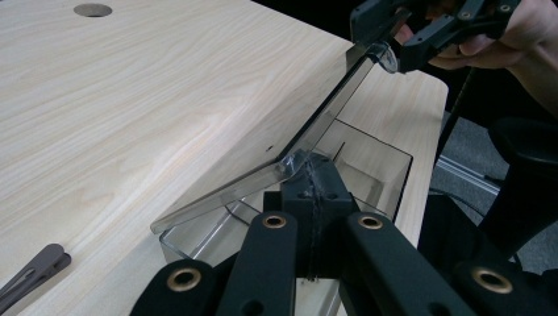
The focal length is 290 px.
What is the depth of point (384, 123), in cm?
36.3
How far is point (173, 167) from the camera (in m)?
0.255
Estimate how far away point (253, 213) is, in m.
0.238
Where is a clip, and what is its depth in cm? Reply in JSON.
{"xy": [51, 260], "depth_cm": 17.4}
